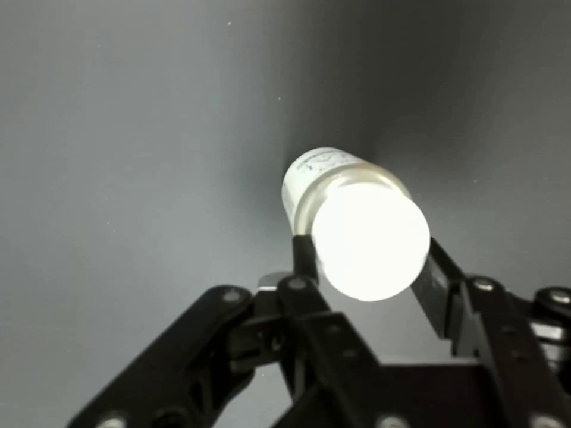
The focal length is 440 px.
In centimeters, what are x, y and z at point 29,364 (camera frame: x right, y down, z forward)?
(-16.7, 9.8, 28.6)

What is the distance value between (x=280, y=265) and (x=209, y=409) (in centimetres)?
16.5

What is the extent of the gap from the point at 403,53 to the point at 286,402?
22.8cm

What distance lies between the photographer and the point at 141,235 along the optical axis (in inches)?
10.43

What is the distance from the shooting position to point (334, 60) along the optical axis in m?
0.24

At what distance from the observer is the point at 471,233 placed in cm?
26.1

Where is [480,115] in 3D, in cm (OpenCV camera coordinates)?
(11.0, -5.6, 24.6)

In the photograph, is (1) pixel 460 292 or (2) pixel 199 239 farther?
(2) pixel 199 239

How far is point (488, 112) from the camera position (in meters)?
0.25

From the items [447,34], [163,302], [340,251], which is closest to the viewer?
[340,251]

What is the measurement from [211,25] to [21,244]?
0.17 metres

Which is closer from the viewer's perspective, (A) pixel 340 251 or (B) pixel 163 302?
(A) pixel 340 251

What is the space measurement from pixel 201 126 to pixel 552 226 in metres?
0.21

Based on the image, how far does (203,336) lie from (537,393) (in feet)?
0.22

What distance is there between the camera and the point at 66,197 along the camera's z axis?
0.26m

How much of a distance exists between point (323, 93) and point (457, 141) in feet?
0.27

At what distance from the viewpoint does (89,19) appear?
0.24 meters

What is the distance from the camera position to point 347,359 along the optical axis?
0.09 m

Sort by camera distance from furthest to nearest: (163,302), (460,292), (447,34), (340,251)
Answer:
(163,302) > (447,34) > (340,251) > (460,292)

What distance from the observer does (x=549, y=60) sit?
0.24 metres

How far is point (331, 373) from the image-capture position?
83mm

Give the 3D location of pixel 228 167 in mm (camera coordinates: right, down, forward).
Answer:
(-33, -27, 255)

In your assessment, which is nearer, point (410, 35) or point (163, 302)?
point (410, 35)
